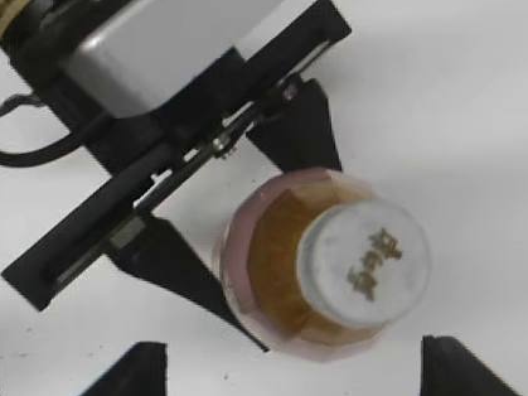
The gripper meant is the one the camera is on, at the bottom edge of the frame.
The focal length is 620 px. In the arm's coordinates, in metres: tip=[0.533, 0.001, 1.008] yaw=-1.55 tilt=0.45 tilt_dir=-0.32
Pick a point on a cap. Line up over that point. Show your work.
Cap: at (364, 262)
Where the gripper would land: (258, 340)
Error right in the image ≈ 0.017 m
Error up in the image ≈ 0.024 m
Image right, in the arm's axes = (cos(yaw), sin(yaw)) = (cos(-1.55), sin(-1.55)) = (0.021, -1.000)
Image up, in the arm's axes = (-sin(yaw), cos(yaw)) = (1.000, 0.021)
Move = error right × image right + error up × image up = 0.017 × (0.021, -1.000) + 0.024 × (1.000, 0.021) = (0.024, -0.016) m
New position = tip + move = (0.533, 0.001) + (0.024, -0.016) = (0.557, -0.015) m
Length of the move = √(0.024² + (-0.016)²) = 0.029 m
Lined up before moving (within 0.02 m)? 0.029 ≥ 0.02, so no
